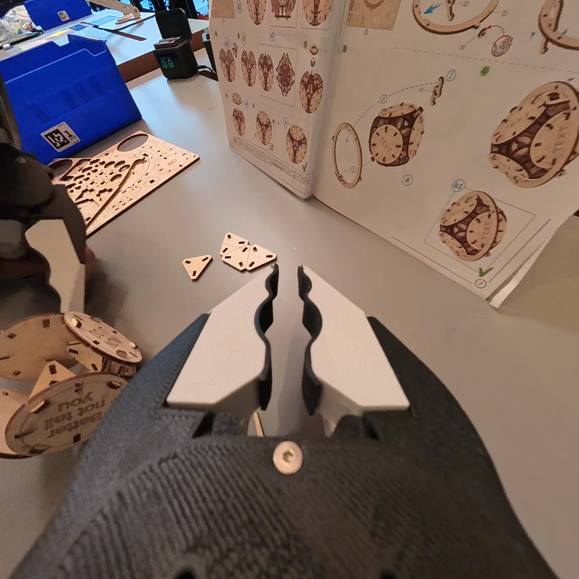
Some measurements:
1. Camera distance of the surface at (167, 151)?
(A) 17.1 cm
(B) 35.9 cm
(B) 35.9 cm
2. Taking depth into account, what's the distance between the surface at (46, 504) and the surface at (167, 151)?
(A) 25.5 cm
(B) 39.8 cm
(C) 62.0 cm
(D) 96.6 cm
(B) 39.8 cm
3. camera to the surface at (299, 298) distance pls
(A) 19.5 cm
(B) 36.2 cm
(A) 19.5 cm
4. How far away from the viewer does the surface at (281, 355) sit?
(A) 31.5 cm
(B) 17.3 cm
(B) 17.3 cm
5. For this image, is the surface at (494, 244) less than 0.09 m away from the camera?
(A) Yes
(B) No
(B) No
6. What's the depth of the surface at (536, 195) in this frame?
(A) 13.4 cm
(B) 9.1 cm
(A) 13.4 cm
